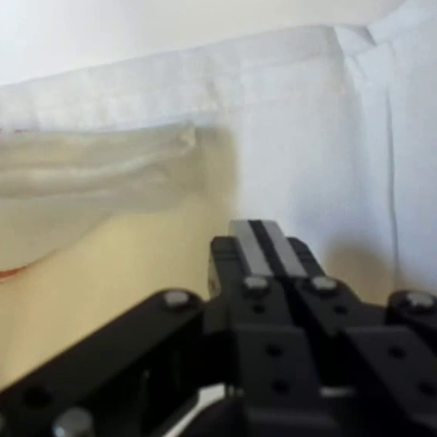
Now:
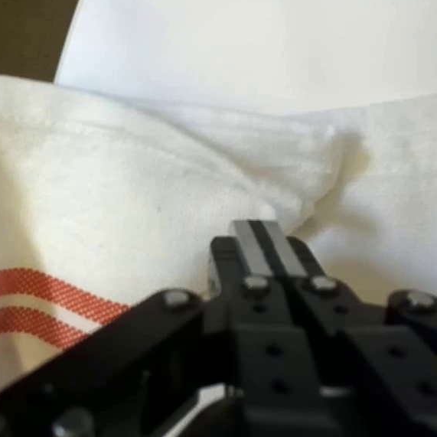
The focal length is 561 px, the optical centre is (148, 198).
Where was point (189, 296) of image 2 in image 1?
on the gripper
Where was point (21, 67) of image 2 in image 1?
out of view
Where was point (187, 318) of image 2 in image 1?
on the gripper
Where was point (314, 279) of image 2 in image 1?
on the gripper
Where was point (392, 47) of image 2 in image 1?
out of view
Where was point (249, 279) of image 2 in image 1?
on the gripper
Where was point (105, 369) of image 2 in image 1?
on the gripper
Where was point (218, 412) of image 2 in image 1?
on the gripper
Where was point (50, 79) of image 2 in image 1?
out of view
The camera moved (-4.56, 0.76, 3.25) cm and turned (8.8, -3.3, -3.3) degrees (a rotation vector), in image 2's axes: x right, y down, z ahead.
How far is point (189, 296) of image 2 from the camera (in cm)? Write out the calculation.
Same point in image 1: it moves with the camera, so can't triangulate
Depth ≈ 12.3 cm
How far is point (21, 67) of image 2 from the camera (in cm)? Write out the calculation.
Same point in image 1: out of view, so can't triangulate
Depth ≈ 117.8 cm
